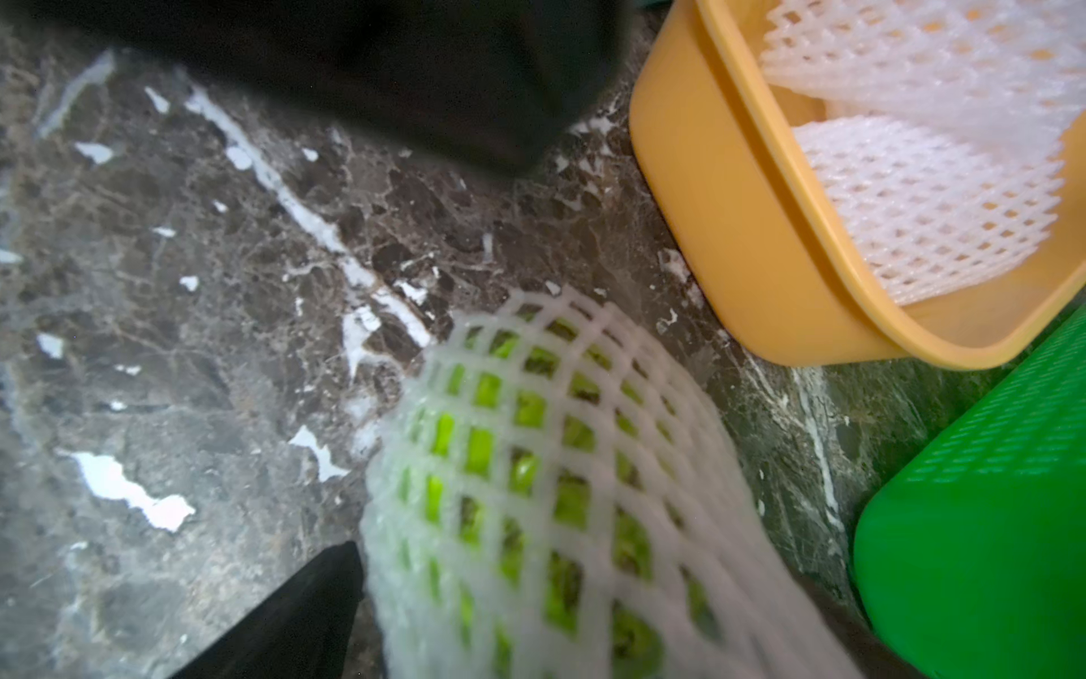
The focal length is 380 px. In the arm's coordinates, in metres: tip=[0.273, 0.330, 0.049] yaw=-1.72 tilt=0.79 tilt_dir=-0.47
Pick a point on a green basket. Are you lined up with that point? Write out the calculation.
Green basket: pixel (970, 531)
Going straight down, the gripper lands at: (509, 542)
Error right in the image ≈ 0.141 m
Error up in the image ≈ 0.005 m
Image right, in the arm's axes = (cos(yaw), sin(yaw)) = (cos(-1.72), sin(-1.72)) = (-0.149, -0.989)
Image up, in the arm's axes = (-sin(yaw), cos(yaw)) = (0.989, -0.149)
Move = error right × image right + error up × image up = 0.141 × (-0.149, -0.989) + 0.005 × (0.989, -0.149) = (-0.016, -0.140) m
Target = tip + move = (0.273, 0.330) + (-0.016, -0.140) = (0.257, 0.190) m
Length of the move = √((-0.016)² + (-0.140)²) = 0.141 m
Lined up (within 0.02 m)? 0.141 ≥ 0.02, so no
